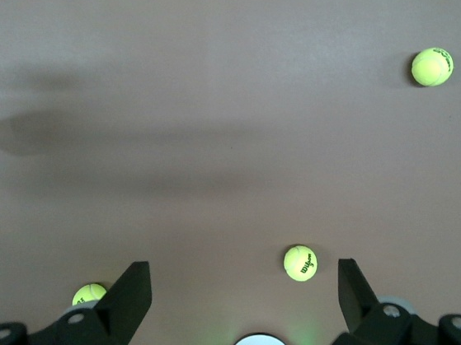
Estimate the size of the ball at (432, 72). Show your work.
Physical span: about 6.5 cm
Endpoints: (432, 48), (432, 86)
Span in the image = 86 - 48 = 38 px
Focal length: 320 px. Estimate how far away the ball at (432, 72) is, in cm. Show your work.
Distance = focal length * physical span / span in the image = 320 * 6.5 / 38 = 54.7 cm
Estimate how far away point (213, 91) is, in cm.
62.0
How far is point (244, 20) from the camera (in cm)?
59.0
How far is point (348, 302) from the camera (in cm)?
13.4
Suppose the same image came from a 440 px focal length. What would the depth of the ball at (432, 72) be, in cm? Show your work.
Distance = focal length * physical span / span in the image = 440 * 6.5 / 38 = 75.3 cm
